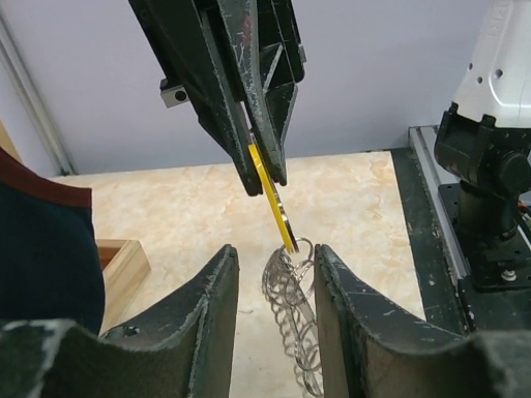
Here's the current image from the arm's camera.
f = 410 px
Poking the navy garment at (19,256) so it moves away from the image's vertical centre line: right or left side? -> right
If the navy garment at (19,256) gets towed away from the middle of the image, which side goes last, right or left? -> right
